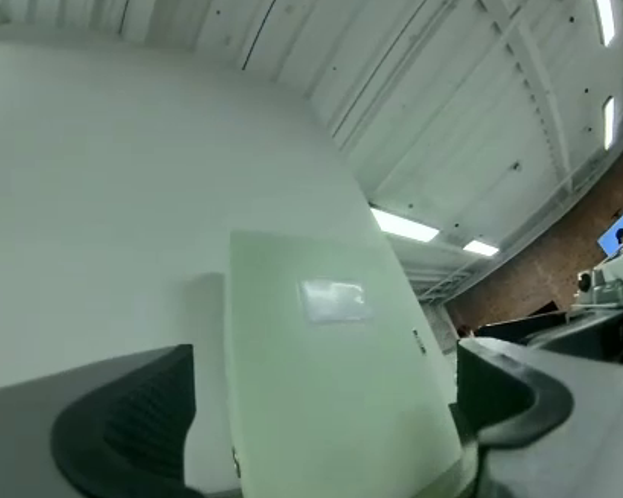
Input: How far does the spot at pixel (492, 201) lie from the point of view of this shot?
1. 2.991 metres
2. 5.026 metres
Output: 1
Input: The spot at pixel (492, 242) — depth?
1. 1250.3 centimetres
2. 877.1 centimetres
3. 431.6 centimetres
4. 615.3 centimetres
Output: 3
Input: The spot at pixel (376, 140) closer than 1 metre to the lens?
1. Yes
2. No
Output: 2
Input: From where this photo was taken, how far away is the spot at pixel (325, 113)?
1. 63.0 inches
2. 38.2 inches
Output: 1
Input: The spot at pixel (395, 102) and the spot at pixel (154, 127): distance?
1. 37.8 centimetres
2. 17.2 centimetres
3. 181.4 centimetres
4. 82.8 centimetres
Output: 3
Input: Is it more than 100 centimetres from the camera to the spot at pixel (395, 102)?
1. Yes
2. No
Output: 1
